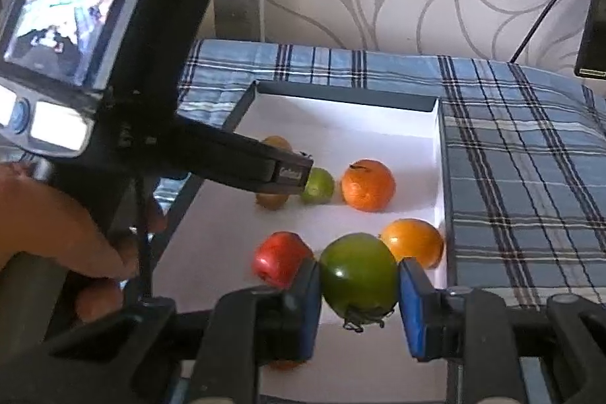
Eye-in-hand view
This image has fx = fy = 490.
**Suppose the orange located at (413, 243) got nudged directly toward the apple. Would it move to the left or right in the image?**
left

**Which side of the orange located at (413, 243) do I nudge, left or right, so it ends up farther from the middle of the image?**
left

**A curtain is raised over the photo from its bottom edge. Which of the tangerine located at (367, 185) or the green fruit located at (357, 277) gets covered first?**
the green fruit

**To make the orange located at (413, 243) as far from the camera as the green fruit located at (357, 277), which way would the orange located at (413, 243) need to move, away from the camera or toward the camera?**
toward the camera

